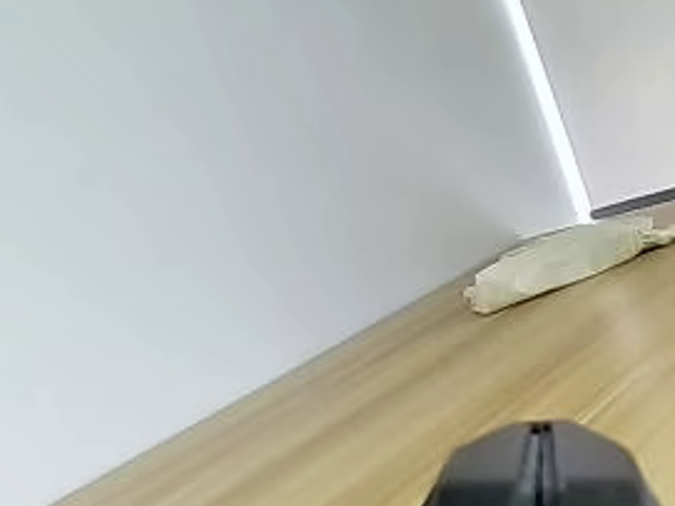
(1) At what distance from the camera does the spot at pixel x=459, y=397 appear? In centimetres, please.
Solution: about 51.7 centimetres
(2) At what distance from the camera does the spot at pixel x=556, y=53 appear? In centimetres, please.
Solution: about 97.2 centimetres
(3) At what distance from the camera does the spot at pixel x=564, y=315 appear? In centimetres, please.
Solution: about 61.7 centimetres
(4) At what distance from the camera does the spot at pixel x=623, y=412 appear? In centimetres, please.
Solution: about 37.4 centimetres
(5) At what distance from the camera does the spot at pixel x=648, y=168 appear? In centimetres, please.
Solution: about 92.9 centimetres
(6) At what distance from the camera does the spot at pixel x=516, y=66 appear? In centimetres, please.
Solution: about 101.0 centimetres
